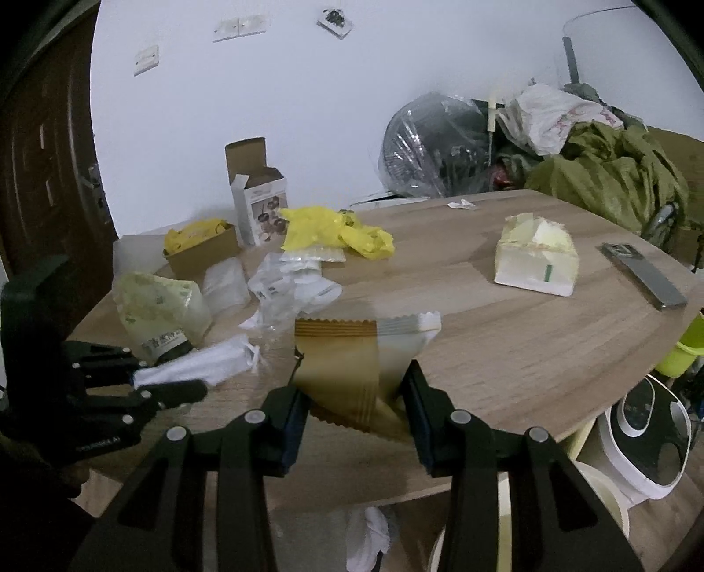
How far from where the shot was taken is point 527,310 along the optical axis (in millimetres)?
221

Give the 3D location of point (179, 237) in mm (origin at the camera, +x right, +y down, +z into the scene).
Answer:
(-356, -114, 450)

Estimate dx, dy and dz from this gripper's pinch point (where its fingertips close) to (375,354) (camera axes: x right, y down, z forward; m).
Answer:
(0.006, -0.013, -0.028)

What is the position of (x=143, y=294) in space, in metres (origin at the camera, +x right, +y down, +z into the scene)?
(-0.254, 0.001, 0.248)

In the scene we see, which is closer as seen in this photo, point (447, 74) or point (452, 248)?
point (452, 248)

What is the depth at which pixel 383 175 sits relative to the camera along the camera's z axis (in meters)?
0.845

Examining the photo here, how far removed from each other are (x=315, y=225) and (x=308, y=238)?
0.067ft

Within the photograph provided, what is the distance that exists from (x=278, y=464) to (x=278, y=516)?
0.096 m

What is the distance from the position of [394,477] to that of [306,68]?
0.935 meters

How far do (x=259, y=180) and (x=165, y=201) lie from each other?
1.443 ft

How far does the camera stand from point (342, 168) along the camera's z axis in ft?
2.623

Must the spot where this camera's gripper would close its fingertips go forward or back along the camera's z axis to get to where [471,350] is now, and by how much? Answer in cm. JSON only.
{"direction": "forward", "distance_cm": 7.1}

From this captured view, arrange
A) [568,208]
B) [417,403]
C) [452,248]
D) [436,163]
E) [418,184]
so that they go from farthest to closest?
[418,184]
[436,163]
[568,208]
[452,248]
[417,403]

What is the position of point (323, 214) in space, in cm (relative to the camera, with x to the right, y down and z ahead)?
(-4.4, -10.7, 35.2)

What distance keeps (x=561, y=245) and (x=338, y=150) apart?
0.730 meters

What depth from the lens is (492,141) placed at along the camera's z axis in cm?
72.0

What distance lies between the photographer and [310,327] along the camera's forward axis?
0.122 m

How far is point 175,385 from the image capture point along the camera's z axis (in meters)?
0.147

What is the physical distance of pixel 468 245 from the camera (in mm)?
364

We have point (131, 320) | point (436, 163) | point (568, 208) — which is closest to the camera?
point (131, 320)

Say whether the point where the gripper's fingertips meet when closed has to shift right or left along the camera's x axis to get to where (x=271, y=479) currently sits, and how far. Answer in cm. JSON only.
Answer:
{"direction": "left", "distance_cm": 5.4}

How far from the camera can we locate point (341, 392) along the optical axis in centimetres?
9.3

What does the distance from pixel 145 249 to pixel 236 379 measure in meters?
0.441

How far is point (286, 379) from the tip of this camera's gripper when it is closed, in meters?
0.104

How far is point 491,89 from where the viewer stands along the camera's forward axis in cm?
62.2

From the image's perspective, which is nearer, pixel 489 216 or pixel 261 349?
pixel 261 349
